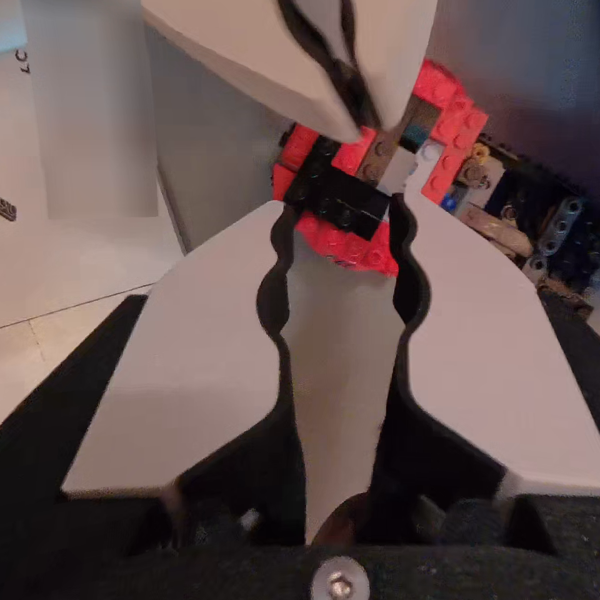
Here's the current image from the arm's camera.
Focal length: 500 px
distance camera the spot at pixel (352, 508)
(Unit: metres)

0.216

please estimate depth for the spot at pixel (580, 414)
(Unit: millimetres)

70

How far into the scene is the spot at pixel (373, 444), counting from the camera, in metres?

0.209

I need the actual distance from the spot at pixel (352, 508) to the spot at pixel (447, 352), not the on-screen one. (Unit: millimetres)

155

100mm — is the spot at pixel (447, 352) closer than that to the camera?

yes

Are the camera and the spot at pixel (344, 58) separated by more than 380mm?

no

